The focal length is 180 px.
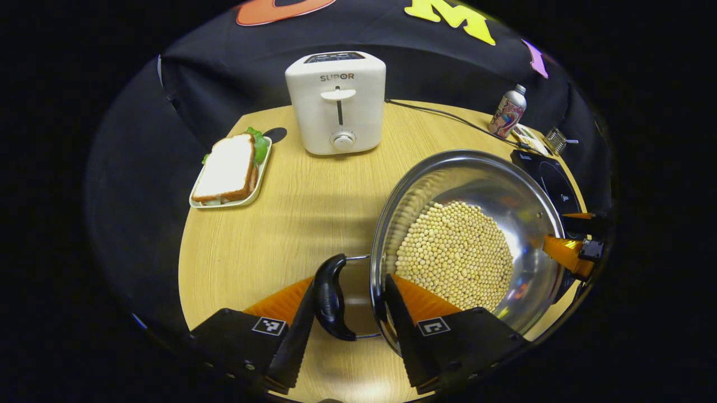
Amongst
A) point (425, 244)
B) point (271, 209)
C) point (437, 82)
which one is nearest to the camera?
point (425, 244)

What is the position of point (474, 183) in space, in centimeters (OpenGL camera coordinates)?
(14.1, 2.8, -18.1)

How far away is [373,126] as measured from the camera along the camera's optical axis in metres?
0.215

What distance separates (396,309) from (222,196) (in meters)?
0.231

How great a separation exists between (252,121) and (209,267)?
0.358 metres

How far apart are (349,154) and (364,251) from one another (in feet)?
0.524

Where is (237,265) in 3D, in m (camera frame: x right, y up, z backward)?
(-0.140, -0.081, -0.166)

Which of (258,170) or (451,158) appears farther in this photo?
(258,170)

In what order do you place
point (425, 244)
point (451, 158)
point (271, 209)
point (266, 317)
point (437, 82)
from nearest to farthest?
point (266, 317) → point (451, 158) → point (425, 244) → point (271, 209) → point (437, 82)

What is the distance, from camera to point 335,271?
11.8 centimetres

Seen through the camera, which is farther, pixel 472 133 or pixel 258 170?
pixel 472 133

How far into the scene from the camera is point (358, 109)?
0.182 m

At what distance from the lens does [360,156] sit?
10.15 inches

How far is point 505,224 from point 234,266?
35.0 cm

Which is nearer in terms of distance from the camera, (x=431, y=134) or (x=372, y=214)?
(x=372, y=214)

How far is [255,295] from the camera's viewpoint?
15.0 cm

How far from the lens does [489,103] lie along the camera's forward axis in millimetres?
424

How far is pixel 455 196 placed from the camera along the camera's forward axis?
0.635ft

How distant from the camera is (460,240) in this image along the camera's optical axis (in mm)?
179

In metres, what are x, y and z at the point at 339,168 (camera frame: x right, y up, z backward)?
(-0.025, 0.057, -0.244)

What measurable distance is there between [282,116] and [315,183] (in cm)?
23.8

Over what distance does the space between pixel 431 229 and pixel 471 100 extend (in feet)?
1.942

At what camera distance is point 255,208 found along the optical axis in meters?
0.206
